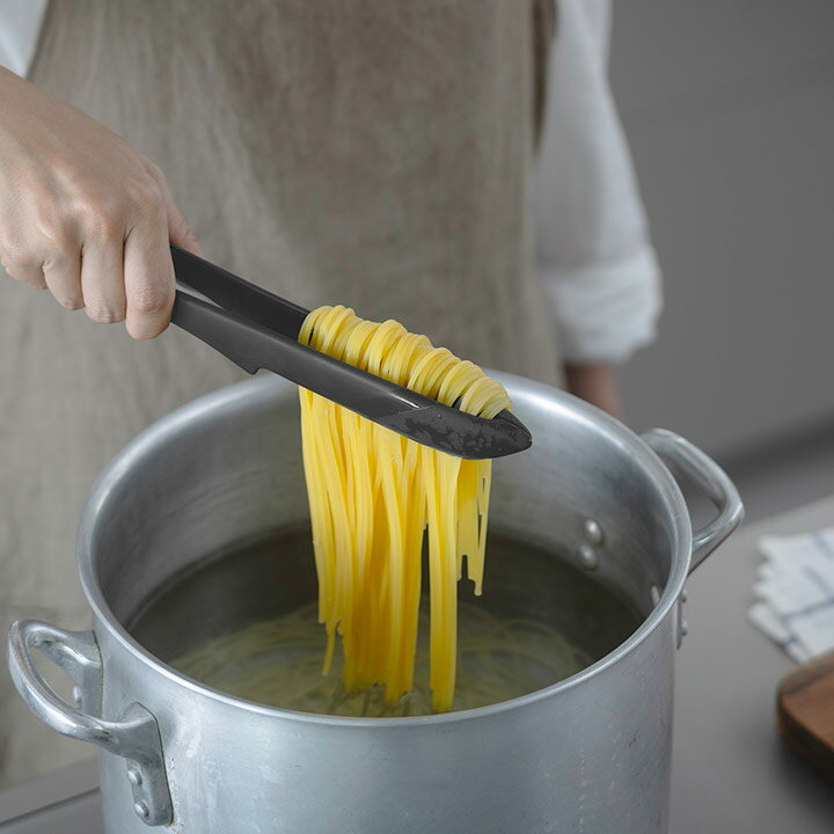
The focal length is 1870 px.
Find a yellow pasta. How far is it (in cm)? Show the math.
Position in the image: (393, 507)
Edge pixels: (386, 323), (396, 699)
Apparent size = sqrt((396 - 386)^2 + (699 - 323)^2) = 376 px
Actual size: about 17.5 cm
Distance = focal length * actual size / apparent size = 1870 * 17.5 / 376 = 87.0 cm
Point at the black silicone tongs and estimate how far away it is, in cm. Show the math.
Position in the image: (328, 377)
Edge pixels: (178, 290), (512, 453)
Apparent size = sqrt((512 - 178)^2 + (453 - 290)^2) = 372 px
Actual size: about 15.4 cm
Distance = focal length * actual size / apparent size = 1870 * 15.4 / 372 = 77.4 cm
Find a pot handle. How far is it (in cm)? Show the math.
Position in the image: (89, 699)
Edge pixels: (17, 622), (173, 817)
Apparent size = sqrt((173 - 17)^2 + (817 - 622)^2) = 250 px
Actual size: about 9.7 cm
Distance = focal length * actual size / apparent size = 1870 * 9.7 / 250 = 72.6 cm
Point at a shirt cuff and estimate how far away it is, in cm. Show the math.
Position in the image: (606, 307)
Edge pixels: (560, 335), (659, 275)
Apparent size = sqrt((659 - 560)^2 + (335 - 275)^2) = 116 px
Actual size: about 8.3 cm
Distance = focal length * actual size / apparent size = 1870 * 8.3 / 116 = 133.8 cm
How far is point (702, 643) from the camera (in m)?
0.99
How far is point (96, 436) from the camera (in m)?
1.12
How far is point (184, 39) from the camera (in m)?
1.04
